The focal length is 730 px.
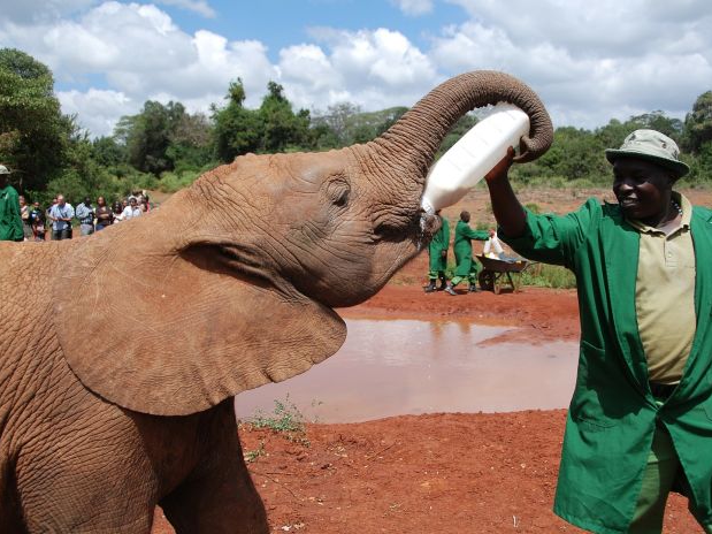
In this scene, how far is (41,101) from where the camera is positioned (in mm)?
32337

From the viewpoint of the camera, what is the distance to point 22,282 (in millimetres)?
2735

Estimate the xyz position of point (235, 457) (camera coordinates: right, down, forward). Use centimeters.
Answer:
(-50, 79, 310)

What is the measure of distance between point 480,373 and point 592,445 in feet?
20.5

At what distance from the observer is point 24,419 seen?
257cm

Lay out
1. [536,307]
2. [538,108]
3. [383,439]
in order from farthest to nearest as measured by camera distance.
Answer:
[536,307], [383,439], [538,108]

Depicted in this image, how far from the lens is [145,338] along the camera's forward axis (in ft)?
8.11

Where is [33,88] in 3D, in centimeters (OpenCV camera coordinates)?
(-1410, -785, 3310)

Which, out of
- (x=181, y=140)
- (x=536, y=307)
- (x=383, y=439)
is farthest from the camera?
(x=181, y=140)

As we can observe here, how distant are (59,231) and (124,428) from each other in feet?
57.4

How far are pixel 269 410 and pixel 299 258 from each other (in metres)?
5.12

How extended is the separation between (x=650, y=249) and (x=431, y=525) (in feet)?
8.14

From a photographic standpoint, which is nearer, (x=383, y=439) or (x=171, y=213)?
(x=171, y=213)

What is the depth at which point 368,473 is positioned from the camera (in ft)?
17.6

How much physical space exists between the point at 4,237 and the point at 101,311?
33.3 ft

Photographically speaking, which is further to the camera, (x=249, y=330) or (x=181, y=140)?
(x=181, y=140)

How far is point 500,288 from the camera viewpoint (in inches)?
609

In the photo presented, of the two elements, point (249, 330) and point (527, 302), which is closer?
point (249, 330)

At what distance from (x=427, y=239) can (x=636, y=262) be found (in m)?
0.82

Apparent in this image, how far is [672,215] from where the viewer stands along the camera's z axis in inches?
117

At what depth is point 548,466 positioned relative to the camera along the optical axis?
17.8 ft

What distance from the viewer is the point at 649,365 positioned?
2.76 meters

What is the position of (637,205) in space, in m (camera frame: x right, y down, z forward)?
(1.11, -0.24, 2.84)
